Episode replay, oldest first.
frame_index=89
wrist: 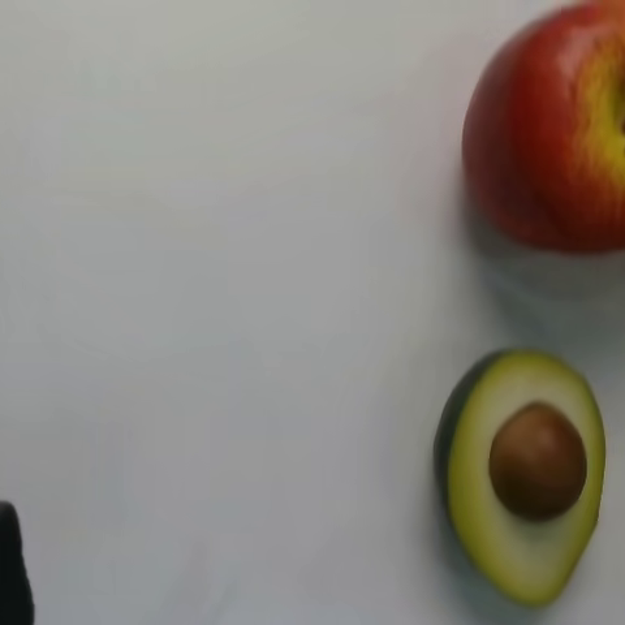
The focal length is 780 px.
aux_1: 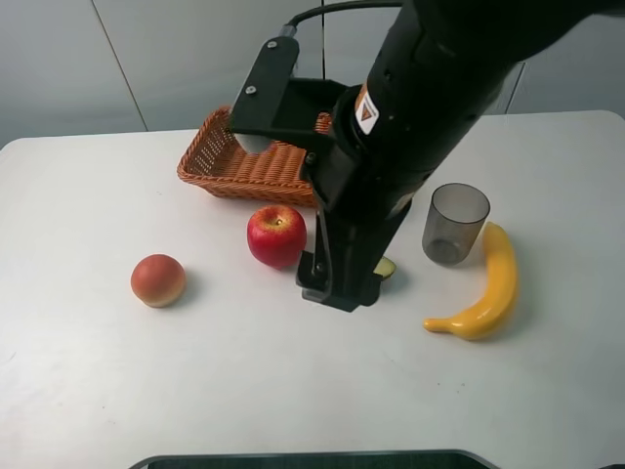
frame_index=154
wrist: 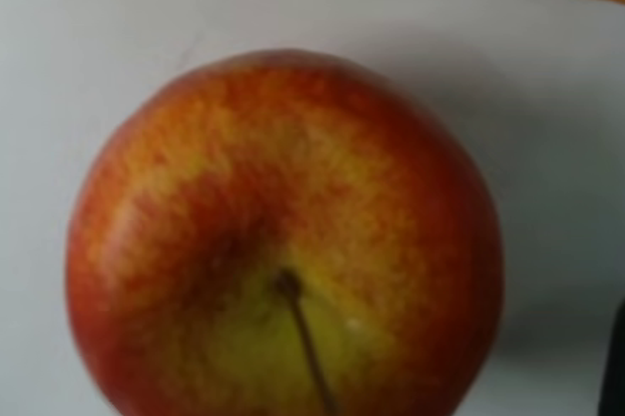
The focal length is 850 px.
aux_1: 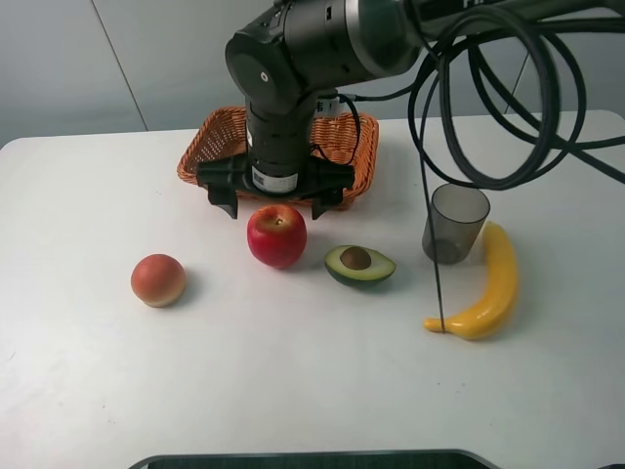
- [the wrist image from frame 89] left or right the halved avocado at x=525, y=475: right
